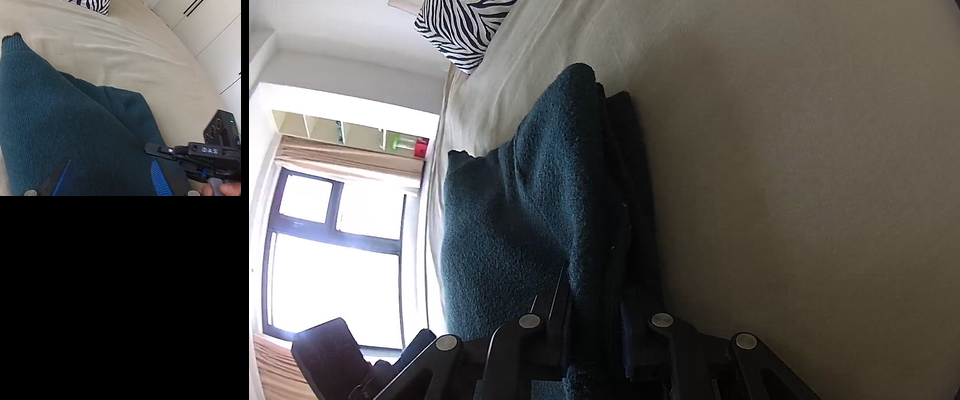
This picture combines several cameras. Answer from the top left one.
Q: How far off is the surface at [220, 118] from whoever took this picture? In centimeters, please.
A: ~24.3 cm
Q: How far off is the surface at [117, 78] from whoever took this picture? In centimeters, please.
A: ~35.5 cm
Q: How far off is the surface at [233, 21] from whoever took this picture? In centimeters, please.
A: ~134.7 cm
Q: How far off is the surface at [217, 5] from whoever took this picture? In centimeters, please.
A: ~145.9 cm
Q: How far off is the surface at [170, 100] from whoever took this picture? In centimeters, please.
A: ~43.6 cm
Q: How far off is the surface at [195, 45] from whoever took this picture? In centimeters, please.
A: ~170.2 cm
